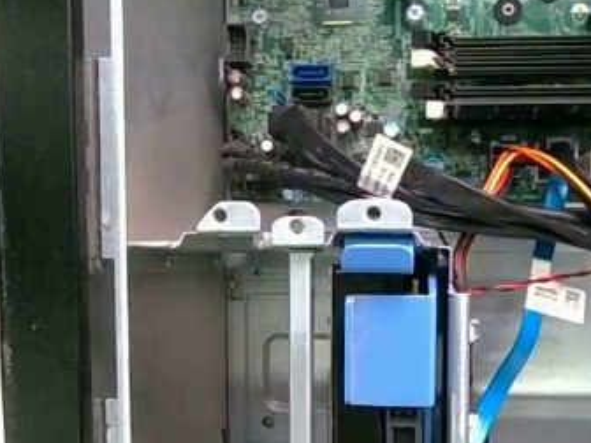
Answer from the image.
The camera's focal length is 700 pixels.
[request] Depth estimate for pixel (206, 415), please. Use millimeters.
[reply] About 287 millimeters
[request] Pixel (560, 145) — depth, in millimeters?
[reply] About 262 millimeters
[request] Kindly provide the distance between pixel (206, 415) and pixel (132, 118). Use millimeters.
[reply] About 126 millimeters
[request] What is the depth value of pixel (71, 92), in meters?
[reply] About 0.159 meters
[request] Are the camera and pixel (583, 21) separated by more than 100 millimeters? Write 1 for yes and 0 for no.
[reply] 1
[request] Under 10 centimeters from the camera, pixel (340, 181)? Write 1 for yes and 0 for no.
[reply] 0
